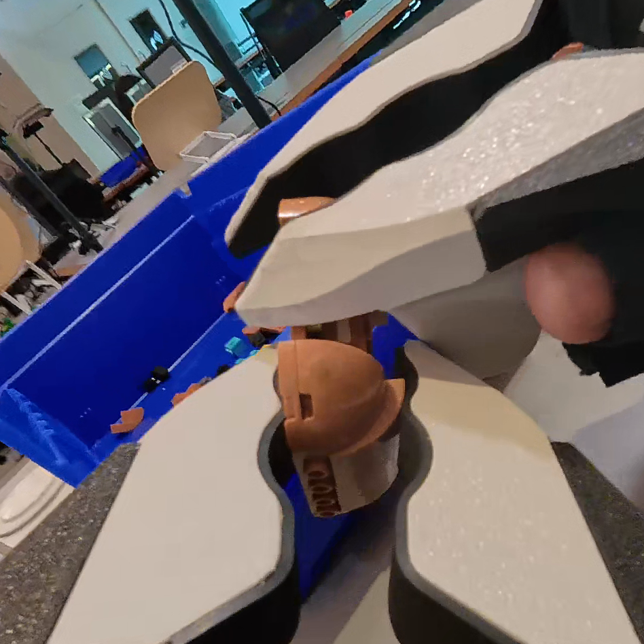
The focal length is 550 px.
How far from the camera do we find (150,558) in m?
0.071

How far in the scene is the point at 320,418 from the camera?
98 mm

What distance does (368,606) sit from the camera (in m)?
0.215

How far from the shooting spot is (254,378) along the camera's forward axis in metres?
0.111

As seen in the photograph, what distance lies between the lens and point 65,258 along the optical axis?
7.166 ft

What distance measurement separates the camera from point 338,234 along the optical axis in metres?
0.107

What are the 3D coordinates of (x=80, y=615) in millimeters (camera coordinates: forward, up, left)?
(64, -36, 29)

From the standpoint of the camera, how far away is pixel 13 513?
479 mm

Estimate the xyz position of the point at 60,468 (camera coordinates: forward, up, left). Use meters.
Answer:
(0.167, -0.046, 0.080)

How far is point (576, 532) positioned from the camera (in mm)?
72

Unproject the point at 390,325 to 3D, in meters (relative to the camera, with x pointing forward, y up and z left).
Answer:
(0.233, -0.003, -0.030)

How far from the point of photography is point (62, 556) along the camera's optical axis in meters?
0.072
